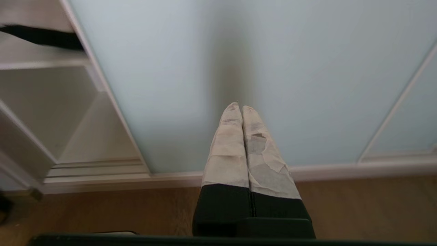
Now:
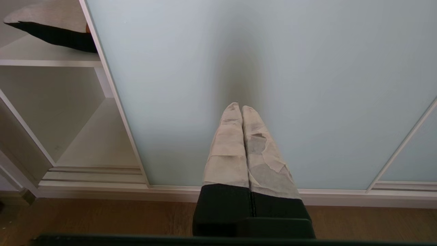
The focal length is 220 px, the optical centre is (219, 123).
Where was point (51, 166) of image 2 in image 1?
[54, 164]
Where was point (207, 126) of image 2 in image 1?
[200, 115]
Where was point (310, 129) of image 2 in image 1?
[300, 110]
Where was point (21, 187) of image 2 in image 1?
[27, 186]
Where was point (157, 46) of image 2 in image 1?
[145, 41]
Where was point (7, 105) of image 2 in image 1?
[3, 109]
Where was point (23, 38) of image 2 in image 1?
[8, 39]
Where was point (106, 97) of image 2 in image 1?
[99, 91]
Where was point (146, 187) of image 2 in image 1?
[148, 176]
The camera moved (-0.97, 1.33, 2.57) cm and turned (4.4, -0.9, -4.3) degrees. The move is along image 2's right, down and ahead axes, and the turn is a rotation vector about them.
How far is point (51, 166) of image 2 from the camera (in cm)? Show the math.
In image 1: (54, 164)
Lens distortion: small
With the camera's turn undone = (54, 164) rotated by (-4.4, 0.9, 4.3) degrees = (54, 169)
Parallax in x = 54 - 51 = 3 px, too small to triangulate
Depth by eye ≈ 85.8 cm
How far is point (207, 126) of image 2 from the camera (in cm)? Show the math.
In image 1: (200, 115)
Lens distortion: small
With the camera's turn undone = (200, 115) rotated by (-4.4, 0.9, 4.3) degrees = (203, 131)
Parallax in y = 131 - 126 = 5 px, too small to triangulate
Depth by eye ≈ 63.2 cm
